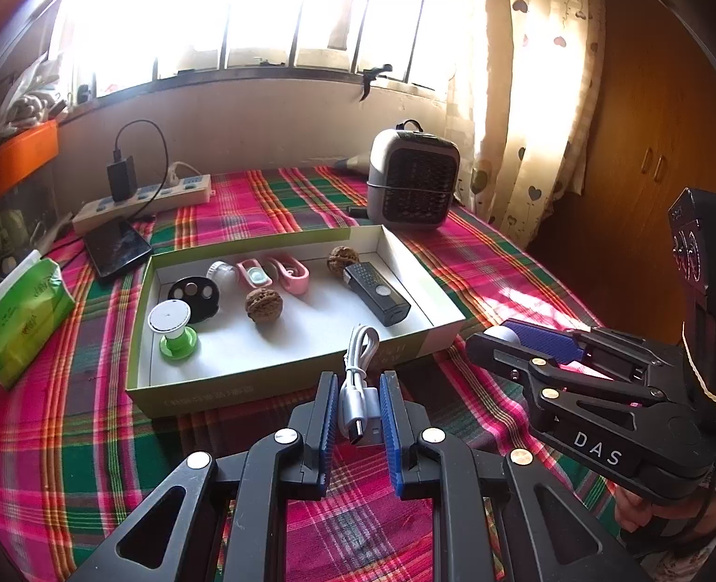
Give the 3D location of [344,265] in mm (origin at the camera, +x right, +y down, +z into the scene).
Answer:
(-12, -23, 265)

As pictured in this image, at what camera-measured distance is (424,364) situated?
0.215 meters

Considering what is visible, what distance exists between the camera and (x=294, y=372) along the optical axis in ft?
0.538

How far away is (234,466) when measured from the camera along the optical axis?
64mm

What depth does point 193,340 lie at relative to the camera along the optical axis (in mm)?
190

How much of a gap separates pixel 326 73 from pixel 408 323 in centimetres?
54.4

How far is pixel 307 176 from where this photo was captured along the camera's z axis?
1.696ft

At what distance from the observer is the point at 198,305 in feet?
0.674

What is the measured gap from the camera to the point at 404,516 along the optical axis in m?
0.125

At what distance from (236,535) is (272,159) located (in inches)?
24.49

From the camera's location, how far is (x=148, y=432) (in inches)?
5.24

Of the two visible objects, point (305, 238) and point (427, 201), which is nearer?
point (305, 238)

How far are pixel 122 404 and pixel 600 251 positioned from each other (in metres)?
1.171

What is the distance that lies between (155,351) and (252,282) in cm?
9.9

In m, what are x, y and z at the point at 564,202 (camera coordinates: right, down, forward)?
(0.734, -0.328, 0.800)

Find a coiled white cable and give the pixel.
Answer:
[358,387]

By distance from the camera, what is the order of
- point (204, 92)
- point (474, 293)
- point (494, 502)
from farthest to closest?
point (204, 92) > point (474, 293) > point (494, 502)
